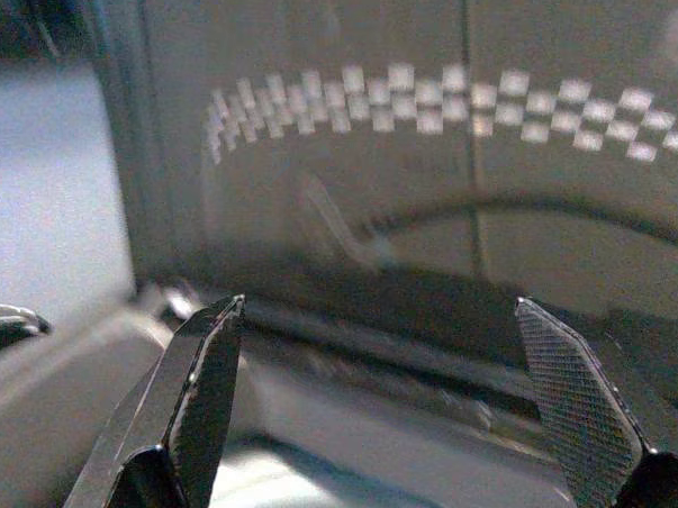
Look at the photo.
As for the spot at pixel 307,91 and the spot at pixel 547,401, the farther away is the spot at pixel 307,91.
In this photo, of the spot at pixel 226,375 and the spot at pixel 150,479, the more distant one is the spot at pixel 226,375.
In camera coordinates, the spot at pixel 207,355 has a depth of 8.2 cm.
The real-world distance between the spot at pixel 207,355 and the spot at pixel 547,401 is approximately 7.1 cm.
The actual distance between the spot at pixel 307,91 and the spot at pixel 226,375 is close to 17.3 cm.
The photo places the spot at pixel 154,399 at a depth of 7.4 cm.
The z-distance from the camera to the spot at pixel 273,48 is 22.8 cm.
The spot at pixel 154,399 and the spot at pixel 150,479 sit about 1.2 cm from each other.
